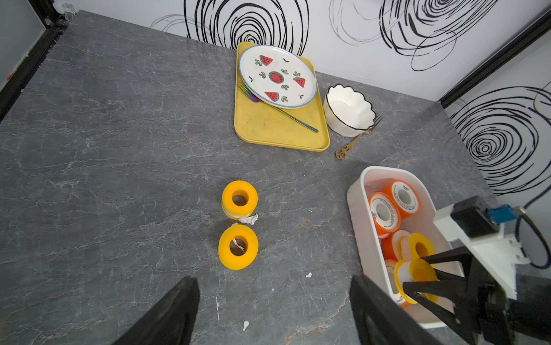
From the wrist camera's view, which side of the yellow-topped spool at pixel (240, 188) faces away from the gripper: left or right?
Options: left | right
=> left
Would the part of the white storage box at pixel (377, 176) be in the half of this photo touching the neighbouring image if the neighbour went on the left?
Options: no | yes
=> no
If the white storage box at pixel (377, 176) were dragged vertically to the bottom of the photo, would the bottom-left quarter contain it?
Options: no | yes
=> no
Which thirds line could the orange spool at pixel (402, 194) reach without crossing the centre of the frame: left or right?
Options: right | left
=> right
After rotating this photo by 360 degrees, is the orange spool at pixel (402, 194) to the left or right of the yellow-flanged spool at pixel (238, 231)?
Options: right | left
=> right
